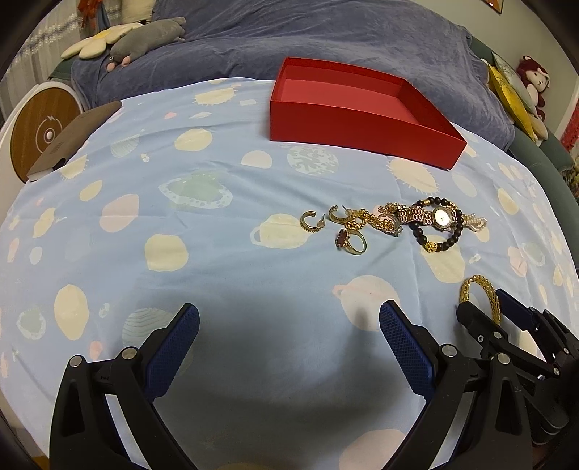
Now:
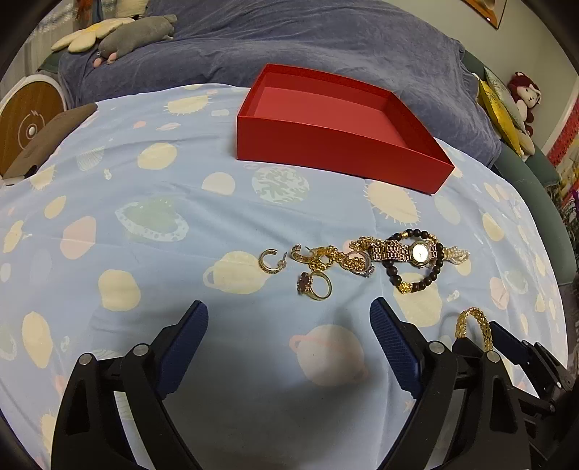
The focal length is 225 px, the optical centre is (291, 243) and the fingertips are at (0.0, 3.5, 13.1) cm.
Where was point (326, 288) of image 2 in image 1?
[362, 244]
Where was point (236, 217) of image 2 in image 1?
[276, 186]
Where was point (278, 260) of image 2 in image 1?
[317, 220]
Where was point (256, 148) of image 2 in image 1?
[288, 129]
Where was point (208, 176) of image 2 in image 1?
[246, 153]
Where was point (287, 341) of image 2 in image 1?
[331, 289]
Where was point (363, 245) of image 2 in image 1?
[391, 209]
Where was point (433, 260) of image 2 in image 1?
[454, 224]
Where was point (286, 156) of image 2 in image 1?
[315, 136]
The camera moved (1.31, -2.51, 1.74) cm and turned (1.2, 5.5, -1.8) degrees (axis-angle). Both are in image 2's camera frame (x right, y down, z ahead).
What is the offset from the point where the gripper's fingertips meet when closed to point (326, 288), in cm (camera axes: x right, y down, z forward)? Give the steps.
Match in image 1: (362, 244)
Lens distortion: small
Corrected for the turn = (362, 244) rotated by (-1.2, -5.5, 1.8) degrees = (339, 250)
Parallax in y = 250 - 288 = -38 px
Pixels from centre = 250 - 243 = 7 px
Depth = (focal length * move down - pixels from centre * move ahead) / parallax = (225 * (-2.51) - 7 * 1.74) / (-38) = (-564.75 - 12.18) / (-38) = -576.93 / (-38) = 15.2 cm
Right of the camera = (x - centre x) * depth / focal length = (326 - 291) * 15.2 / 225 = 2.4 cm
Down from the camera = (y - centre y) * depth / focal length = (288 - 243) * 15.2 / 225 = 3.0 cm
Offset = (right, down, depth) - fingertips = (2.4, 3.0, 15.2) - (0.0, 3.5, 13.1) = (2.4, -0.5, 2.1) cm
If I closed now, would that point be between the fingertips? no
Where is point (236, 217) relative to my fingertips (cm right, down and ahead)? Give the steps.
Match in image 1: (276, 186)
Lens distortion: small
Corrected for the turn = (276, 186) rotated by (-1.2, -5.5, 1.8) degrees = (256, 190)
Parallax in y = 190 - 217 = -27 px
Pixels from centre = 190 - 243 = -53 px
Depth = (focal length * move down - pixels from centre * move ahead) / parallax = (225 * (-2.51) - (-53) * 1.74) / (-27) = (-564.75 - (-92.22)) / (-27) = -472.53 / (-27) = 17.5 cm
Right of the camera = (x - centre x) * depth / focal length = (236 - 291) * 17.5 / 225 = -4.3 cm
Down from the camera = (y - centre y) * depth / focal length = (217 - 243) * 17.5 / 225 = -2.0 cm
Offset = (right, down, depth) - fingertips = (-4.3, -2.0, 17.5) - (0.0, 3.5, 13.1) = (-4.3, -5.5, 4.4) cm
If I closed now, would that point be between the fingertips? no
